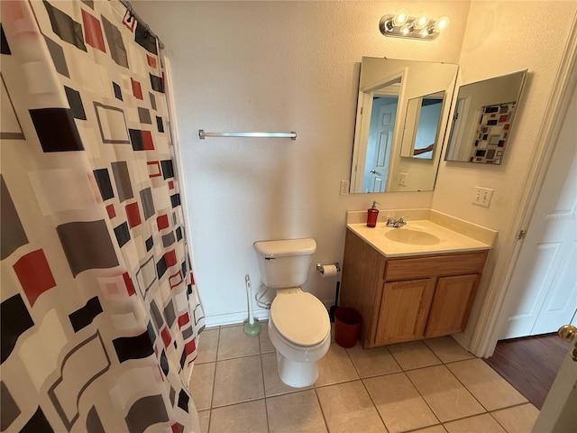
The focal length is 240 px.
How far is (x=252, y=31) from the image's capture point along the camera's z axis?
1.36m

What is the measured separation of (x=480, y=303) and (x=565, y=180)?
0.85m

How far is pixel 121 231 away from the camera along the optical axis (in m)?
0.78

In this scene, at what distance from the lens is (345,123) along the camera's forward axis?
1.60 m

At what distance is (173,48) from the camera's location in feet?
4.34

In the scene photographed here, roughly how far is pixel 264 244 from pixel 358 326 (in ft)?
2.84

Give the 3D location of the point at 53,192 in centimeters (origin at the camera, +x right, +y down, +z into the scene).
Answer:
(-57, -6, 57)

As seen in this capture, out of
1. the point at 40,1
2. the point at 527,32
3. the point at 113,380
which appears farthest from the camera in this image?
the point at 527,32

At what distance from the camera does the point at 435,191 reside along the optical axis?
1.85 m

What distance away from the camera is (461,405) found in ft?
4.30

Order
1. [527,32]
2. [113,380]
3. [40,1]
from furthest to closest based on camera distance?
[527,32], [113,380], [40,1]

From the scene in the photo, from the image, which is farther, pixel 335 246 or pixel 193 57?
pixel 335 246

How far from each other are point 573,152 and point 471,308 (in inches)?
41.4

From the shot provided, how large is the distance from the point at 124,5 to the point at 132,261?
1.02 meters

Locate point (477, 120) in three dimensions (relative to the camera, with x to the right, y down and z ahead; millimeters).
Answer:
(1204, -612, 1499)

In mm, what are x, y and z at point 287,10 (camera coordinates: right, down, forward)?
(-8, -1191, 1359)

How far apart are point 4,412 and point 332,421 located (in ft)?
4.29

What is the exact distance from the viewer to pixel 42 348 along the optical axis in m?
0.54

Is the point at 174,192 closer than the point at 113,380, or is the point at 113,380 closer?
the point at 113,380

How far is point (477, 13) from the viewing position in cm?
146

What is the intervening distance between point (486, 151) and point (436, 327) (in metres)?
1.17

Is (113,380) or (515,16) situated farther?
(515,16)

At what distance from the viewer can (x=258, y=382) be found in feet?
4.70
